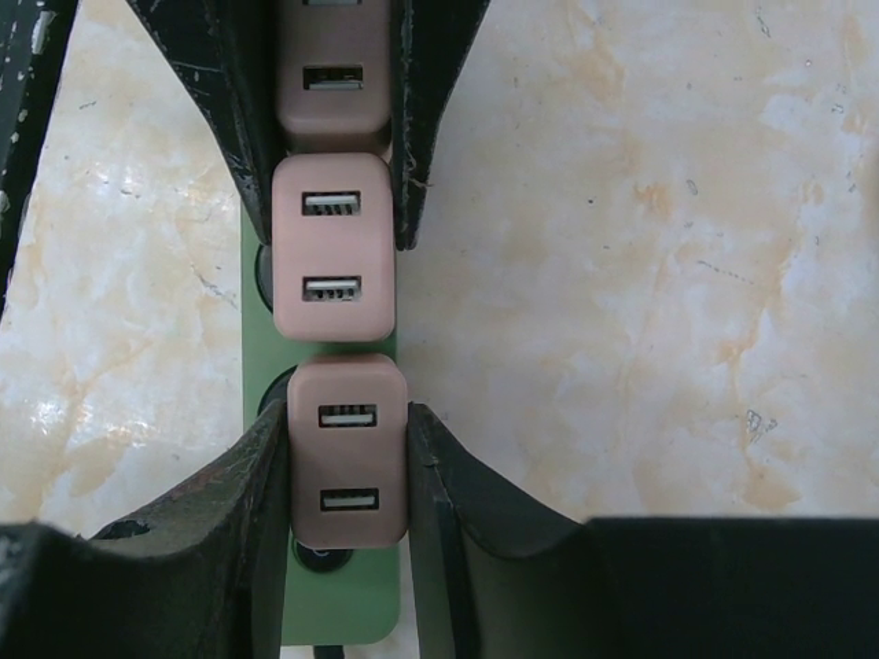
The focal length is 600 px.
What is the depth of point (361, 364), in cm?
12.7
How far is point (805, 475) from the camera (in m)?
0.211
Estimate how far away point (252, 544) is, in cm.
7.2
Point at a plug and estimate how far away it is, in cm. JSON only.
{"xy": [348, 387], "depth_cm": 12.5}
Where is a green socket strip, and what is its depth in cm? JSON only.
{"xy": [339, 611], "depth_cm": 17.1}
